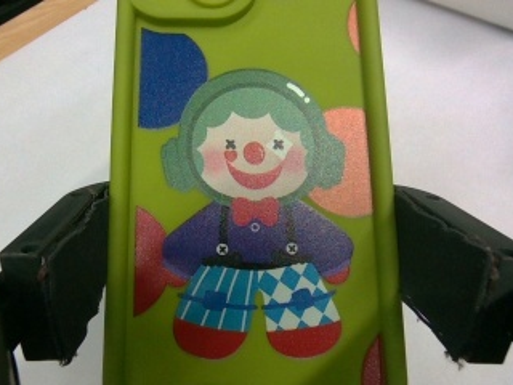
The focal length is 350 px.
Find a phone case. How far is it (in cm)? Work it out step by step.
Location: (252, 300)
Edge pixels: (111, 192), (391, 192)
Size in pixels = 391 - 111 = 280 px
True size ~ 6.3 cm
Depth = focal length * true size / size in pixels = 350 * 6.3 / 280 = 7.9 cm
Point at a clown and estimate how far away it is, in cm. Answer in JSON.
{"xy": [255, 151], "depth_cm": 8.0}
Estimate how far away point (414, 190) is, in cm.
8.1
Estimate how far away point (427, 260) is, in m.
0.070
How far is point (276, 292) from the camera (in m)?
0.075
